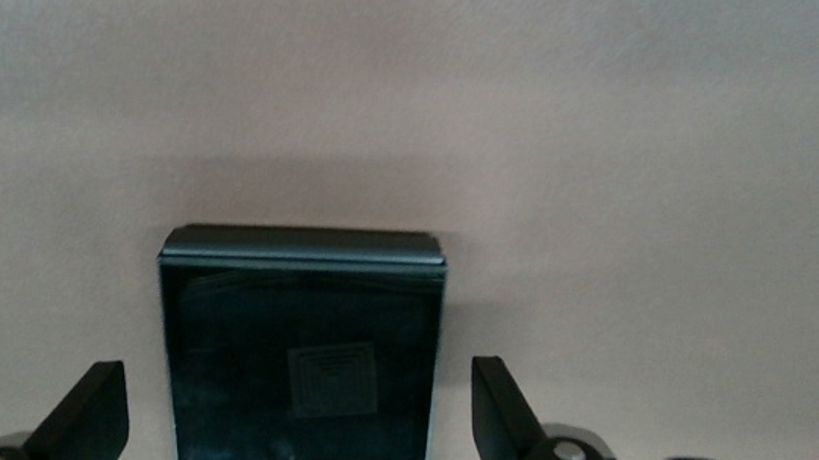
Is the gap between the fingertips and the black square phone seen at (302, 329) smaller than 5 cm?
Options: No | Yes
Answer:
Yes
